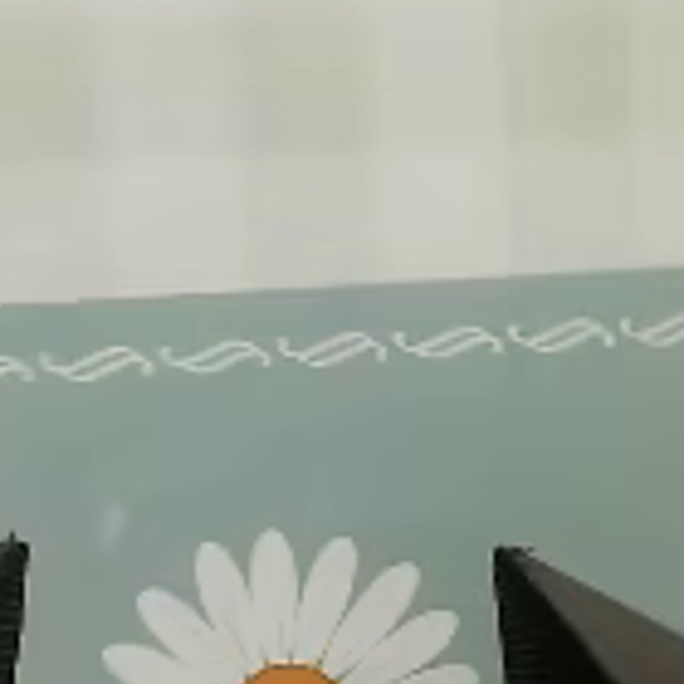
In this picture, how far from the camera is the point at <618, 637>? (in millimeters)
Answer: Close to 97 millimeters.
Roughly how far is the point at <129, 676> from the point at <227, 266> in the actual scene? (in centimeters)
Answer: Straight line: 12.7 centimeters.
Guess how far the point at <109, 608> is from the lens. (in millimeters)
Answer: 345 millimeters or so.
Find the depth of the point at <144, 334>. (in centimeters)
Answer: It's roughly 34.4 centimeters from the lens.
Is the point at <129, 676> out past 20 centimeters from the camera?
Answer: yes
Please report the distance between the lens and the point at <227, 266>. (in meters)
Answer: Its depth is about 0.347 meters.
